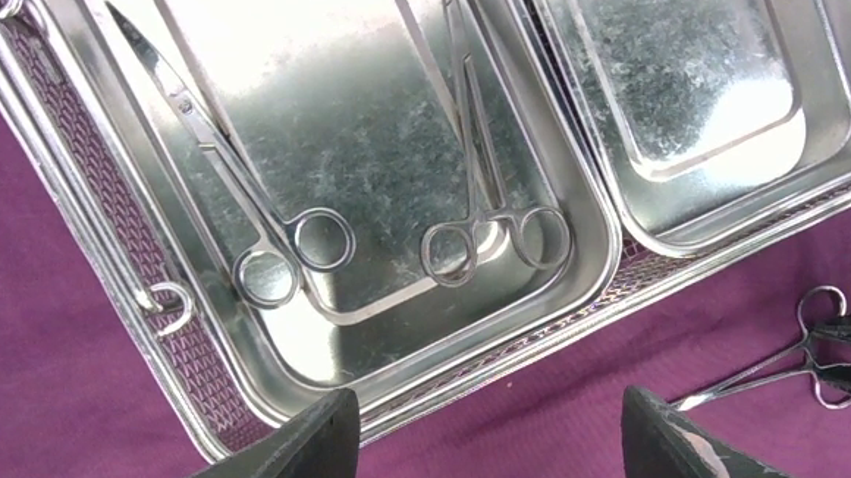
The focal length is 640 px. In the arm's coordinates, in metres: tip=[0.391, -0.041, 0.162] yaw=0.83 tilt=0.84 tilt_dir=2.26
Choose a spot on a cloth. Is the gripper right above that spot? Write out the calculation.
Cloth: at (25, 434)
Going straight down, the gripper lands at: (453, 358)
Error right in the picture: about -0.179 m
Error up in the picture: about -0.032 m
Picture right, in the arm's axes = (cos(yaw), sin(yaw)) = (cos(0.83), sin(0.83)) = (0.675, 0.738)
Picture up, in the arm's axes = (-sin(yaw), cos(yaw)) = (-0.738, 0.675)
Move = error right * picture right + error up * picture up = -0.179 * (0.675, 0.738) + (-0.032) * (-0.738, 0.675) = (-0.097, -0.154) m
Goal = tip + move = (0.391, -0.041) + (-0.097, -0.154) = (0.294, -0.195) m
Length of the move = sqrt((-0.097)^2 + (-0.154)^2) = 0.182 m
Lined up (within 0.02 m)? 0.182 >= 0.02, so no
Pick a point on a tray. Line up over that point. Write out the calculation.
Tray: at (56, 78)
Going straight down, the gripper lands at: (453, 358)
Error right in the picture: about -0.132 m
Error up in the picture: about 0.098 m
Picture right, in the arm's axes = (cos(yaw), sin(yaw)) = (cos(0.83), sin(0.83)) = (0.675, 0.738)
Picture up, in the arm's axes = (-sin(yaw), cos(yaw)) = (-0.738, 0.675)
Move = error right * picture right + error up * picture up = -0.132 * (0.675, 0.738) + 0.098 * (-0.738, 0.675) = (-0.161, -0.031) m
Goal = tip + move = (0.391, -0.041) + (-0.161, -0.031) = (0.230, -0.072) m
Length of the move = sqrt((-0.161)^2 + (-0.031)^2) = 0.164 m
Already lined up (within 0.02 m)? 0.164 >= 0.02, so no
